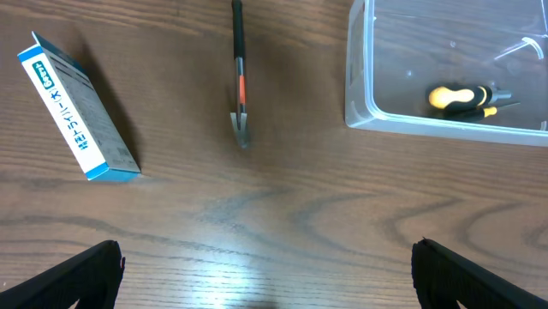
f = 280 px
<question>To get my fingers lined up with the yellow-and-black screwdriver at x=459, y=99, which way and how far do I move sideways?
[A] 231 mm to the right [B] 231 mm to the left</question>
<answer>A</answer>
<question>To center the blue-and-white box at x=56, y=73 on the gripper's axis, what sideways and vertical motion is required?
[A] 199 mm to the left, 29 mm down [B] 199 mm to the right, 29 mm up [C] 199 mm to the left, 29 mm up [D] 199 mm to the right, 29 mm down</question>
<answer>C</answer>
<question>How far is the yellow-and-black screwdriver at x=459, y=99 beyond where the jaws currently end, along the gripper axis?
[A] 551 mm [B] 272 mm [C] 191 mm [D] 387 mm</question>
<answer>B</answer>
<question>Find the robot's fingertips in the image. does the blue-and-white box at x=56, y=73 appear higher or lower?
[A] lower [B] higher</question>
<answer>B</answer>
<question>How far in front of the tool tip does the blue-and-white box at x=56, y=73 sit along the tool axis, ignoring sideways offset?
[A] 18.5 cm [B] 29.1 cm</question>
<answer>A</answer>
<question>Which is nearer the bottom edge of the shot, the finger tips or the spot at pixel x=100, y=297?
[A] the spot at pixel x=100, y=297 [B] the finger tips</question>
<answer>A</answer>
